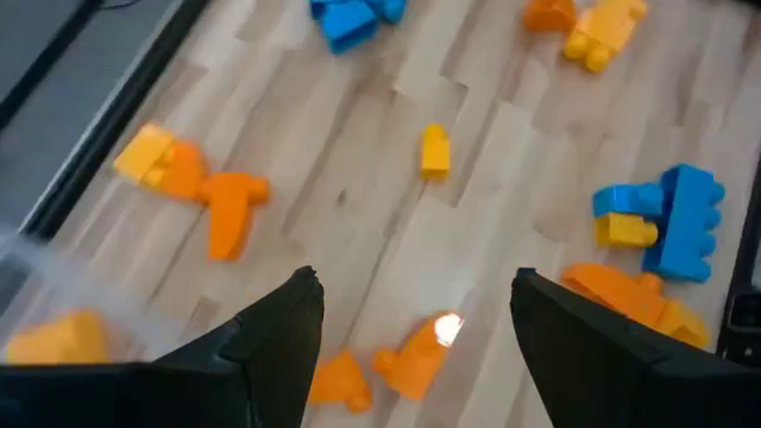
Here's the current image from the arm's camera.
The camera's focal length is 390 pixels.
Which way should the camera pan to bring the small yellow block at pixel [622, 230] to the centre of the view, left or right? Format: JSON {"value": "right"}
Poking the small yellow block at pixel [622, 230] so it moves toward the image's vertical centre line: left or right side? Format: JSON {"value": "right"}
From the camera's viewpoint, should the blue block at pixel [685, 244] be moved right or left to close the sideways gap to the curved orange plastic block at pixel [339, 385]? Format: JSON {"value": "left"}
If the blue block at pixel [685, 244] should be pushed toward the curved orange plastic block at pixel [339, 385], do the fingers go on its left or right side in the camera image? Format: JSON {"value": "right"}
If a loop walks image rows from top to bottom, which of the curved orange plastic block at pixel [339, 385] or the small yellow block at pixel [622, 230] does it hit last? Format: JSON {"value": "the curved orange plastic block"}
